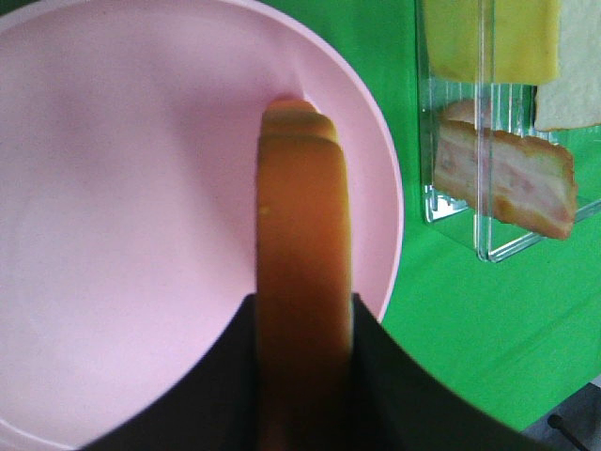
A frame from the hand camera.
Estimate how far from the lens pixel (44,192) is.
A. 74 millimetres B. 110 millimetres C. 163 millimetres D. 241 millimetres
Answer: C
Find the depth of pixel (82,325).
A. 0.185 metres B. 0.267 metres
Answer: A
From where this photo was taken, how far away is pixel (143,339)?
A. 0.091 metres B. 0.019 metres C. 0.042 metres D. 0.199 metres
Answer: D
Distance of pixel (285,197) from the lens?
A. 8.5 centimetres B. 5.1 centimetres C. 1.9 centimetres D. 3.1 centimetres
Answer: A
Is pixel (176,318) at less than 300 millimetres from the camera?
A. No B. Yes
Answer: B
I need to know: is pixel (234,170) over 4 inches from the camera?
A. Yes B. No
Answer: A
